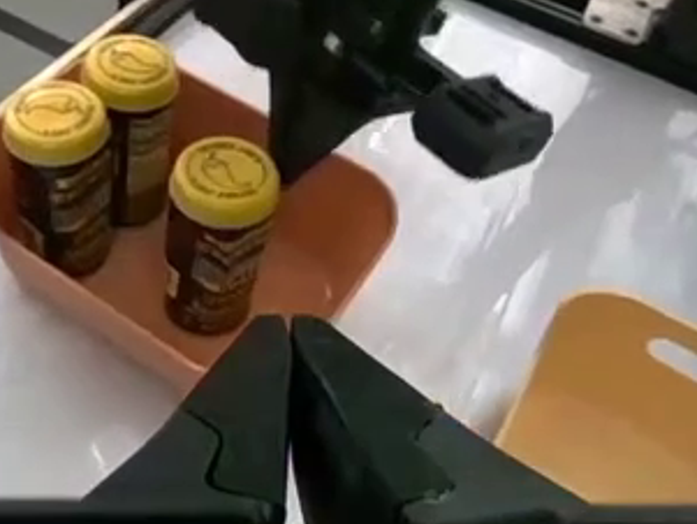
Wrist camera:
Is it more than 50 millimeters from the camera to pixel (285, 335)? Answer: yes
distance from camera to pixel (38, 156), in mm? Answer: 328 millimeters
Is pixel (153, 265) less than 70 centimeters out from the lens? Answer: yes
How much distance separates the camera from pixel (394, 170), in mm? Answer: 530 millimeters
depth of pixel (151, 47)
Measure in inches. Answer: 14.9 inches
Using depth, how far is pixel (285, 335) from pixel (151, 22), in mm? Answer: 520 millimeters
